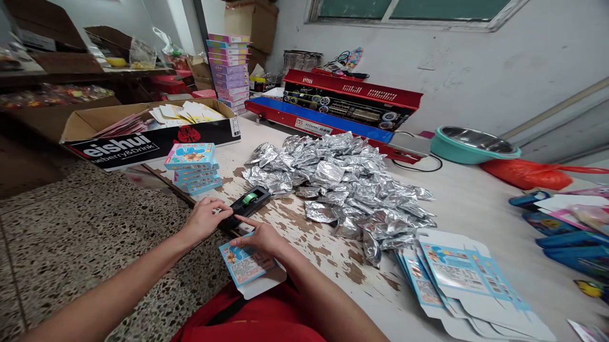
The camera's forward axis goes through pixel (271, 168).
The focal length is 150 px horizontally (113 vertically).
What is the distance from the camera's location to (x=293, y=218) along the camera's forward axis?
0.445 m

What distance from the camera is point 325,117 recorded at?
0.817 meters

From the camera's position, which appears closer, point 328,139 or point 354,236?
point 354,236

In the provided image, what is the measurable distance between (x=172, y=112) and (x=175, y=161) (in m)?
0.430

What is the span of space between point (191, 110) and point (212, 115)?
8.6 cm

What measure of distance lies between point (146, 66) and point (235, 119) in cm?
187.0

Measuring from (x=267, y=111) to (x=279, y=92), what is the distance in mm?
500

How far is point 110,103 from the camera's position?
4.272ft

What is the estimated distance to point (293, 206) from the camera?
1.550 feet

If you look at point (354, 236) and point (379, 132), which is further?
point (379, 132)

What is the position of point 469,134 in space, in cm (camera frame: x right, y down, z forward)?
(105.7, -24.4, 79.0)

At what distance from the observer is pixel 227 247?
1.116ft

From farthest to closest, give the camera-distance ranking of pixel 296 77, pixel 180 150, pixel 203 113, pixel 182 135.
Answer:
pixel 296 77 > pixel 203 113 > pixel 182 135 > pixel 180 150

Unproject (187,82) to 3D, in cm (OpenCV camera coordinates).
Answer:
(-143.0, -194.2, 250.8)

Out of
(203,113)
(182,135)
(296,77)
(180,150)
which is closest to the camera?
(180,150)

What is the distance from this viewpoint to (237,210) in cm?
41.0

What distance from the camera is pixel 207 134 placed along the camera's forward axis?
922 millimetres

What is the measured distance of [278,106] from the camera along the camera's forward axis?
0.929 meters

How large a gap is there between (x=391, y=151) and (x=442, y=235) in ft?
1.260

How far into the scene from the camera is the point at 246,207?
1.340 feet

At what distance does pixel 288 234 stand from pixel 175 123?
2.199 feet

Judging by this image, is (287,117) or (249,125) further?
(249,125)

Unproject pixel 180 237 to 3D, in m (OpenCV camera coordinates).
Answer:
(-0.161, 0.161, 0.261)
